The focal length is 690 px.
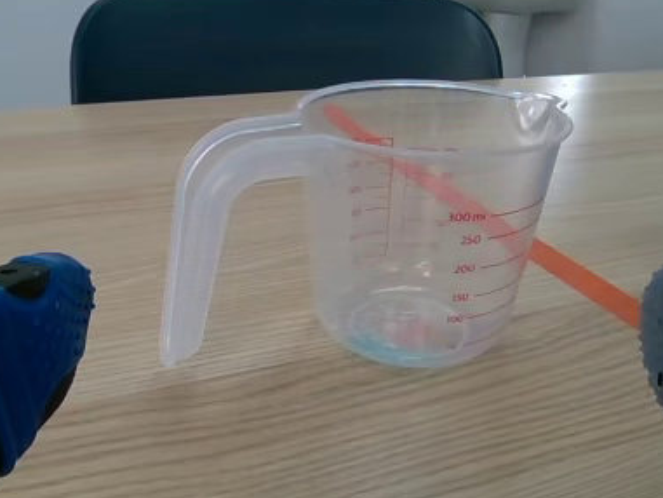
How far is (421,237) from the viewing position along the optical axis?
0.698 feet

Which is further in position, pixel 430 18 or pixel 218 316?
pixel 430 18

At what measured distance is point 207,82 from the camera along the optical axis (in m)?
0.661

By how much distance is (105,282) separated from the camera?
293mm

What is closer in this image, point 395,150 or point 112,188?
point 395,150

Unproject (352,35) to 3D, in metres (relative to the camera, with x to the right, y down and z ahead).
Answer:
(0.021, -0.218, 0.720)

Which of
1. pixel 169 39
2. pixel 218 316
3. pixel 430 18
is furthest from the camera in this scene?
pixel 430 18

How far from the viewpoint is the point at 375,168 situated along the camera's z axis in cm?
20.1

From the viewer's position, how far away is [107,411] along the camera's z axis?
216 mm

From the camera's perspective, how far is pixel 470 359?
0.257 metres

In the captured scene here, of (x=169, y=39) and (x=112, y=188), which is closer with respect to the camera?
(x=112, y=188)

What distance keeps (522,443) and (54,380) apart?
0.160m

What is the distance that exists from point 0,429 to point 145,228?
0.868ft

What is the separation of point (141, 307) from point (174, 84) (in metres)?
0.417

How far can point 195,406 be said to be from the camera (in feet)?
0.728

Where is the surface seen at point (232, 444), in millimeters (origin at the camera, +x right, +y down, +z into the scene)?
(-31, 60, 206)

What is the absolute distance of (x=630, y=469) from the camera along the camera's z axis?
208 millimetres

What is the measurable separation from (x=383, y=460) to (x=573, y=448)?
0.061 meters

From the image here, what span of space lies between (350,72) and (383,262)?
526mm

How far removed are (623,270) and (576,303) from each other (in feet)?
0.158

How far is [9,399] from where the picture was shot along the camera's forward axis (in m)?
0.091

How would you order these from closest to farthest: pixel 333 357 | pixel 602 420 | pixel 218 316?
pixel 602 420 → pixel 333 357 → pixel 218 316

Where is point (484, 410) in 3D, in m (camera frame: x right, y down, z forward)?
(0.051, 0.054, 0.230)
